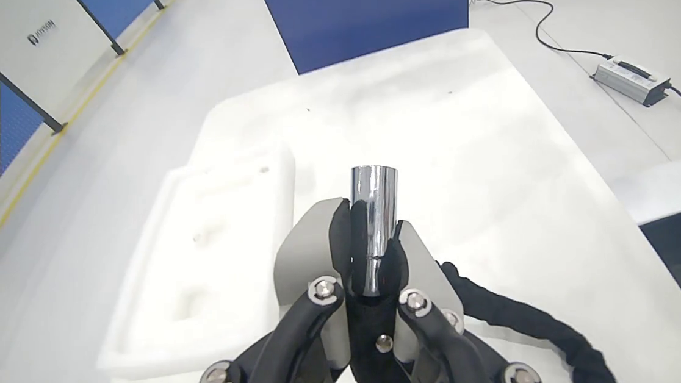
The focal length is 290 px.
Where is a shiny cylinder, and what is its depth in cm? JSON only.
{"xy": [373, 211], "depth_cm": 11.5}
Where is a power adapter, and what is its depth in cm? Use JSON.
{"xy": [644, 86], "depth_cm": 107.4}
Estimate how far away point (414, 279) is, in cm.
10.0
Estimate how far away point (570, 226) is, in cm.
29.6
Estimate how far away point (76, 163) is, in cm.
201.3
